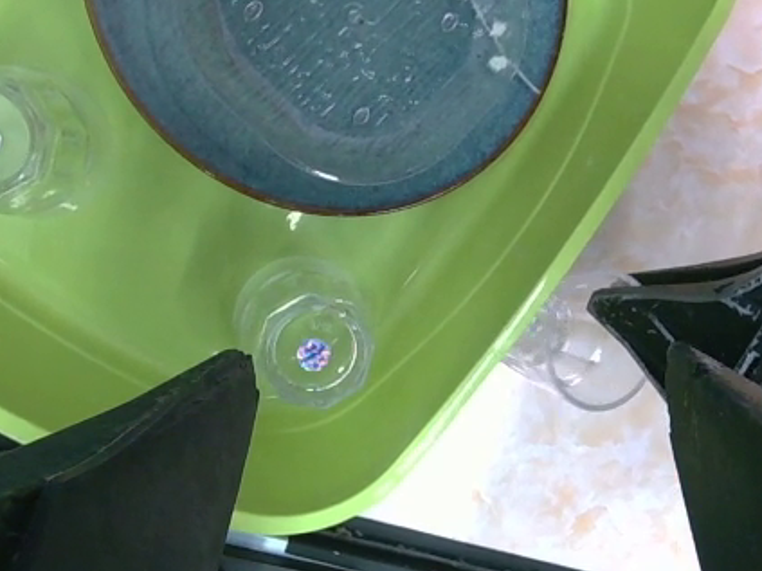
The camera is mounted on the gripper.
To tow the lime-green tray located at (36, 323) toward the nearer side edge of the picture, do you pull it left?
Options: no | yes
yes
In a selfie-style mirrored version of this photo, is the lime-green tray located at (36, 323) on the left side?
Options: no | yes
no
